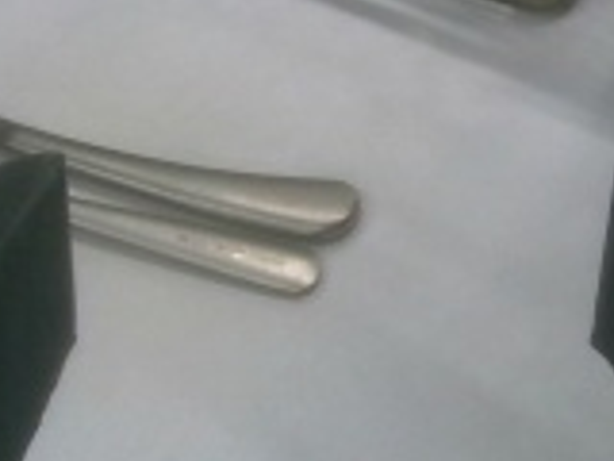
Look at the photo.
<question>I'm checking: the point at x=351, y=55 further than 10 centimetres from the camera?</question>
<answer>Yes.</answer>
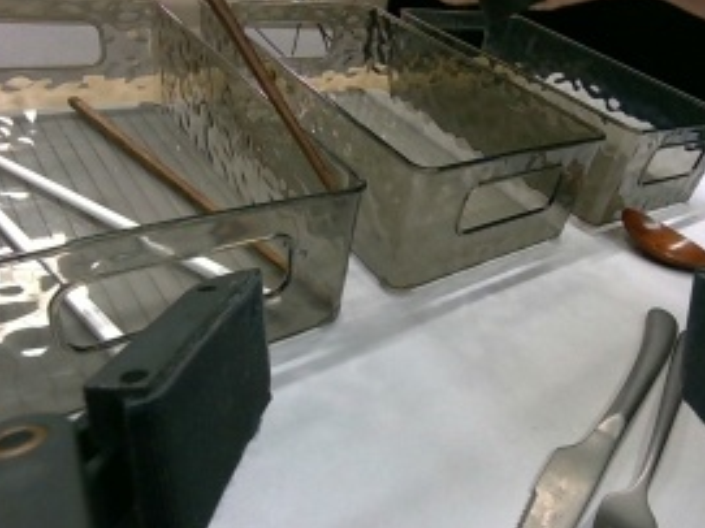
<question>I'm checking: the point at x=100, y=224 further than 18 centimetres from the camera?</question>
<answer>Yes.</answer>
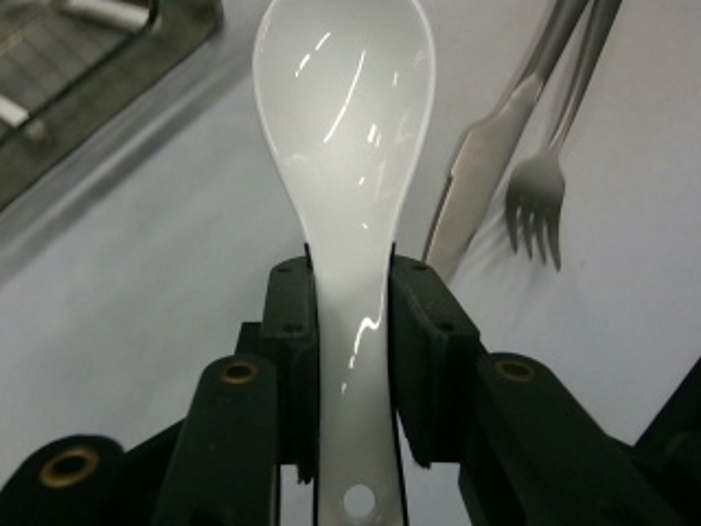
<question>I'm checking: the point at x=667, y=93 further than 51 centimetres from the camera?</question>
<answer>No.</answer>
